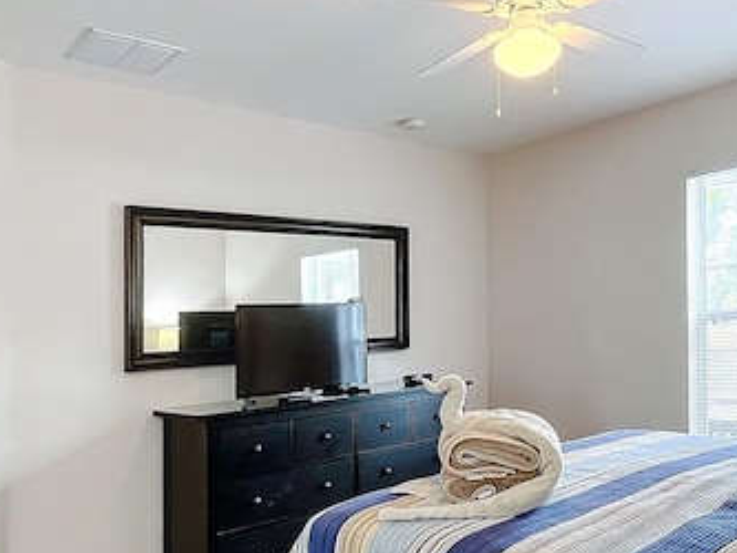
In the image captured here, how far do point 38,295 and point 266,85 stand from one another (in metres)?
1.38

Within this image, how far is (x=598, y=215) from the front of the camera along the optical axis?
14.0 ft

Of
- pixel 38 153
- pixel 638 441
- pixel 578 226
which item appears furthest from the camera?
pixel 578 226

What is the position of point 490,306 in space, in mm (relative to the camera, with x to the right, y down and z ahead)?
(836, 205, 5010)

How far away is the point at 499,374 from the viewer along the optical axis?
16.2 ft

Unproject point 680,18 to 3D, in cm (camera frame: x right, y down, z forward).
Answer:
(120, -98, 278)

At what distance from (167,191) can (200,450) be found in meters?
1.26

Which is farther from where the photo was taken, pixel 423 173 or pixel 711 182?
pixel 423 173

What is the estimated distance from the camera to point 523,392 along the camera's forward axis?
15.6 ft

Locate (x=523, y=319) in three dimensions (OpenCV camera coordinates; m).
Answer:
(1.01, 0.28, 4.76)

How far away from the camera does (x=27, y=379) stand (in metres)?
3.33

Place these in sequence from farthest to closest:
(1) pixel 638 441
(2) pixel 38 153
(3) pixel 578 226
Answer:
(3) pixel 578 226 → (2) pixel 38 153 → (1) pixel 638 441

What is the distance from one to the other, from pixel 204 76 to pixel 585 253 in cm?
231

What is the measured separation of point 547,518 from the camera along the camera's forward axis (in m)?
1.69

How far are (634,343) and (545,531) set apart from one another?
2.69 metres

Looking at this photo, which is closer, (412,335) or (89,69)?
(89,69)

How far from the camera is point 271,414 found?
3.48m

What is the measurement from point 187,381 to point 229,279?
1.79 ft

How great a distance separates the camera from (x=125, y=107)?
3.66 meters

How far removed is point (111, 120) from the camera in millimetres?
3624

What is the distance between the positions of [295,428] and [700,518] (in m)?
2.24

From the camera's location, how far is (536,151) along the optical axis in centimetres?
471

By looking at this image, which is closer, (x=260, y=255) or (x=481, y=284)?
(x=260, y=255)
